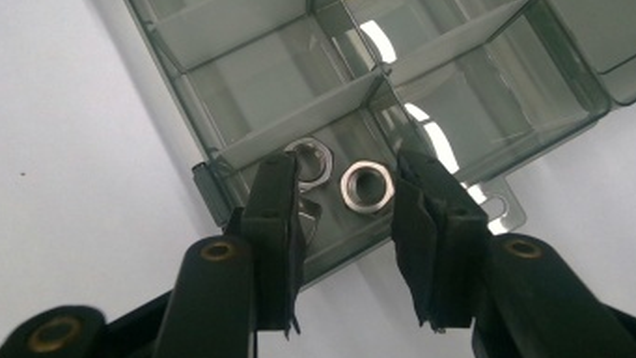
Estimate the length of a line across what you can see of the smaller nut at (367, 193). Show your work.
Actual span ≈ 2.1 cm
Endpoints: (367, 161), (367, 213)
Span in the image = 213 − 161 = 52 px
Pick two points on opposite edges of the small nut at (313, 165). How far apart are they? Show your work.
Actual span ≈ 1.9 cm
Endpoints: (303, 139), (320, 183)
Span in the image = √((320 − 303)² + (183 − 139)²) = 47 px
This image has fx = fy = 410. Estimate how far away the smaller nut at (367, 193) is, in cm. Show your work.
Distance from the camera = focal length × actual span / span in the image = 410 × 2.1 / 52 = 16.6 cm
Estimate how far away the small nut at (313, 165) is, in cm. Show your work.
Distance from the camera = focal length × actual span / span in the image = 410 × 1.9 / 47 = 16.6 cm
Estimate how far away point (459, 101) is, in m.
0.178
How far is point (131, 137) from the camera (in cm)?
16.9
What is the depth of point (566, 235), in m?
0.174
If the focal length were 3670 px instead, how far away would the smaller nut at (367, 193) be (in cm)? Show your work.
Distance from the camera = focal length × actual span / span in the image = 3670 × 2.1 / 52 = 148.2 cm
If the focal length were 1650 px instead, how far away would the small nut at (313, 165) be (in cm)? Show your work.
Distance from the camera = focal length × actual span / span in the image = 1650 × 1.9 / 47 = 66.7 cm
